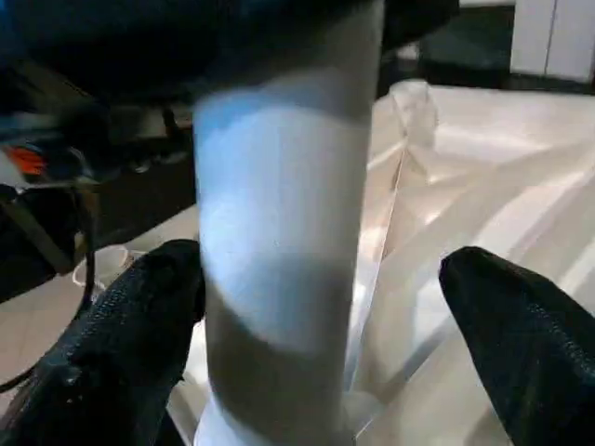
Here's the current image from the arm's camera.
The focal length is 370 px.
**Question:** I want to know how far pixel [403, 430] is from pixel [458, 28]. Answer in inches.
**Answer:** roughly 35.0 inches

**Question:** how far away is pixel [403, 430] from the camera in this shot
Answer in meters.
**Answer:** I'd estimate 0.192 meters.

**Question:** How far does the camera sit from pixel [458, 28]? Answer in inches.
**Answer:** I'd estimate 32.1 inches.

